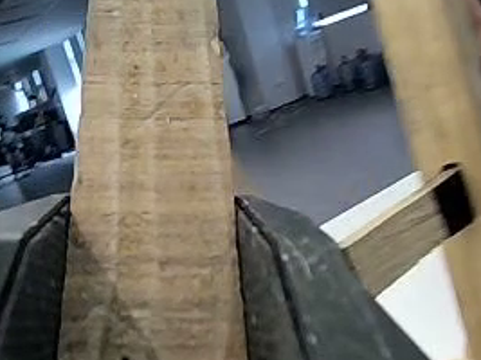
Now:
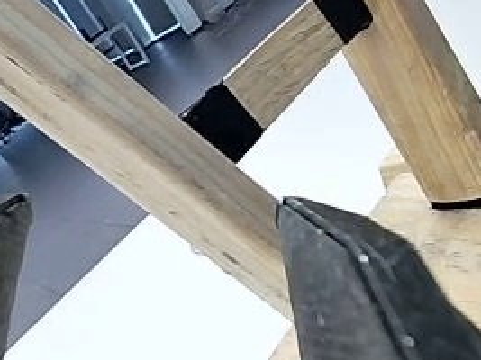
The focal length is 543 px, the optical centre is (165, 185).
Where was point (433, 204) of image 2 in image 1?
out of view
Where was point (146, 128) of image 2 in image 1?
hidden
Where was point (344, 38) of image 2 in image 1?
[451, 231]
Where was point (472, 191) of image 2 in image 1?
out of view
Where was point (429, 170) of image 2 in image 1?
out of view
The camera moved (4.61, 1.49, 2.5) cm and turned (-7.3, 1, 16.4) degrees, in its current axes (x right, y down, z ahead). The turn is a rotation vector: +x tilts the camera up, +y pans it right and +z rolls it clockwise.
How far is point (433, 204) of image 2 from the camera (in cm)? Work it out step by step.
Match in image 1: out of view, so can't triangulate
Estimated depth ≈ 25.9 cm
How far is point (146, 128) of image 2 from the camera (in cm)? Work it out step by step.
Match in image 1: hidden, so can't triangulate
Estimated depth ≈ 16.0 cm
